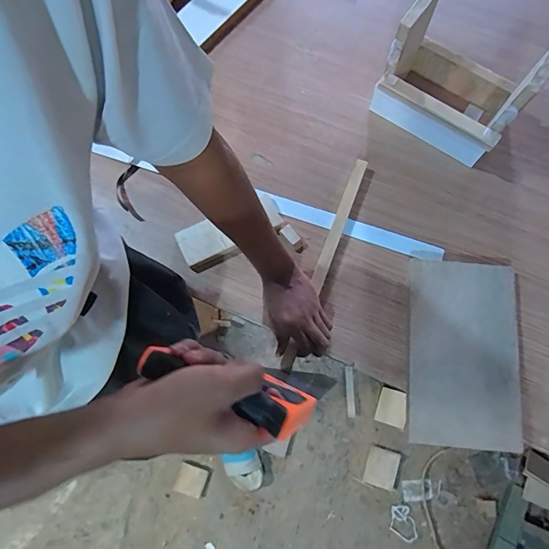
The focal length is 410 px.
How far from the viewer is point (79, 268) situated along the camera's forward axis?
0.307 m

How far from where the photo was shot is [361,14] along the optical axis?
2.490 ft

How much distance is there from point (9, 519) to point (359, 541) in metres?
1.039

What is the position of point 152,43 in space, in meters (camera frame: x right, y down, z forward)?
(-0.079, -0.150, 0.267)

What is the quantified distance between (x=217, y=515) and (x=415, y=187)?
111.1cm

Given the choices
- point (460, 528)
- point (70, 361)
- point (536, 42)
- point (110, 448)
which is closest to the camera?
point (110, 448)

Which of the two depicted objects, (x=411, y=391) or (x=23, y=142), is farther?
(x=411, y=391)

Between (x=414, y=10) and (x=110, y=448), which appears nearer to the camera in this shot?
(x=110, y=448)

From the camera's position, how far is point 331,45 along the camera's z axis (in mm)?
747

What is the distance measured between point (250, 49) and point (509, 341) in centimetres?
64.4

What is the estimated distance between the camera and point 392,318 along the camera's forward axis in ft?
2.026

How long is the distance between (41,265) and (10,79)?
136mm

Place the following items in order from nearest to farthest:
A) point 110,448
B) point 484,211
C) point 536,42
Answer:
point 110,448 < point 484,211 < point 536,42

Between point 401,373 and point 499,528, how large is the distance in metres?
0.917

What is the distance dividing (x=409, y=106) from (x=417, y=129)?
0.151ft

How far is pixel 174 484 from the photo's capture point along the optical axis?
4.046ft

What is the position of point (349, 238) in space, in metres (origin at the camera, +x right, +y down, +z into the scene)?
(0.119, -0.057, 0.656)

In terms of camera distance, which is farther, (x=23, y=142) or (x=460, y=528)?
(x=460, y=528)

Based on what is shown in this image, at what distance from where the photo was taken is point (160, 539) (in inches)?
47.67

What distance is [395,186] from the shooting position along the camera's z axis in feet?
2.222

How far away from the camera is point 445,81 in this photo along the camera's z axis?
0.706 meters

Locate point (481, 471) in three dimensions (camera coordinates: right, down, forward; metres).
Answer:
(0.613, 0.584, 1.222)

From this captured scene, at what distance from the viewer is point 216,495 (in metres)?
1.258
